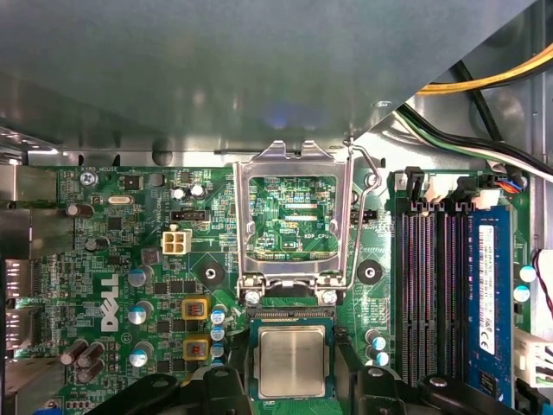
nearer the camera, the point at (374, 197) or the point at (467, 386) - The point at (467, 386)
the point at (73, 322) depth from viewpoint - 6 inches
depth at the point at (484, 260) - 6 inches
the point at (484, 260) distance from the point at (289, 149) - 4 inches
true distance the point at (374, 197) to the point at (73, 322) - 6 inches
